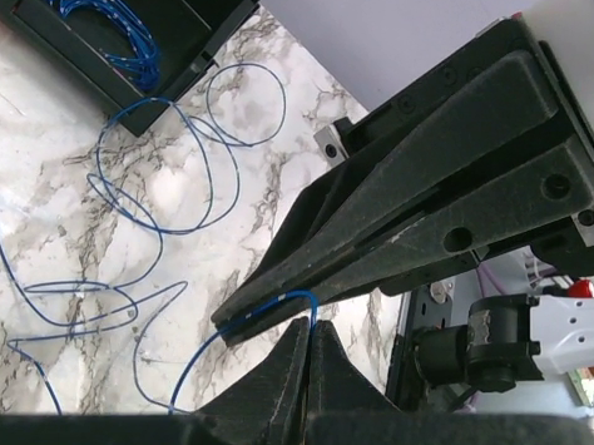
Q: Looking at the image, is the black bin at (189, 4) situated on the gripper's left or right?
A: Left.
Q: How far must I push the gripper forward so the fingertips line up with the black bin at (189, 4)?
A: About 0.40 m.
